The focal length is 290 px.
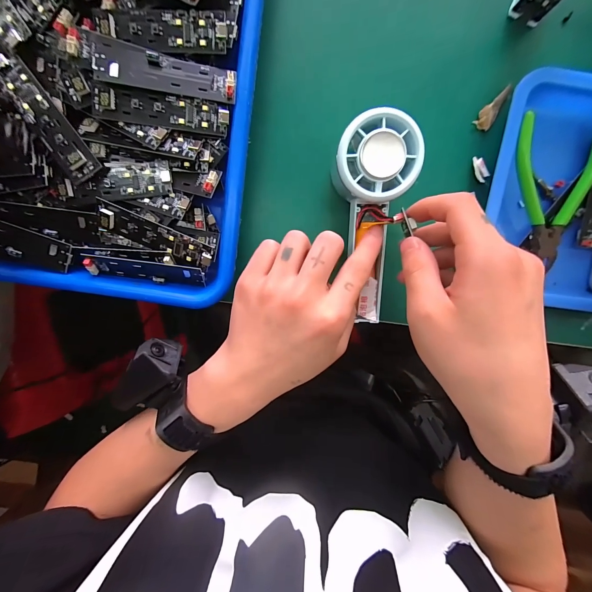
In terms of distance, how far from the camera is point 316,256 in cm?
18.5

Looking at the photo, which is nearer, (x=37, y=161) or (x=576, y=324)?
(x=37, y=161)

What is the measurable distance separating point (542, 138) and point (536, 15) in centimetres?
9.1

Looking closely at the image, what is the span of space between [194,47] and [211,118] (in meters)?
0.045

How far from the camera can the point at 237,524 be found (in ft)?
0.785

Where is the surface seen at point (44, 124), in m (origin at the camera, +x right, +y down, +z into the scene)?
(-0.179, -0.122, 0.205)

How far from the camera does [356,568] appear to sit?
215 millimetres

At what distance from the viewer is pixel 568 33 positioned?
235mm

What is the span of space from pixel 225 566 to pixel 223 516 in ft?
0.138

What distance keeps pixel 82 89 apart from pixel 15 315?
44.6 cm

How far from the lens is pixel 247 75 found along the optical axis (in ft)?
0.690

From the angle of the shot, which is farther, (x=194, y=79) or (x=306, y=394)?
(x=306, y=394)

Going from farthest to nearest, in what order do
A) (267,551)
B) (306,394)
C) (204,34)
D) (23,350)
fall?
(23,350) > (306,394) > (267,551) > (204,34)

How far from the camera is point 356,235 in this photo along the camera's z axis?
0.738 ft

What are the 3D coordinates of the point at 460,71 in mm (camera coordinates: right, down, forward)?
(137, -187, 239)

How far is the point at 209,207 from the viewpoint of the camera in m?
0.240

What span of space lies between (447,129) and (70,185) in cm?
30.7

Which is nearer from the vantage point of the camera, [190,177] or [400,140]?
[400,140]

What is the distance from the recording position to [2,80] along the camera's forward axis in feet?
0.655

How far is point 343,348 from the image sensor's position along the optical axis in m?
0.218

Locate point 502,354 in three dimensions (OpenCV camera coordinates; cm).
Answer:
(10.6, 3.0, 14.7)

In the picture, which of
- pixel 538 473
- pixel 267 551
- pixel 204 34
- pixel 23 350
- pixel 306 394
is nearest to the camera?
pixel 538 473

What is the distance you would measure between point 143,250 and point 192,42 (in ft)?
0.496
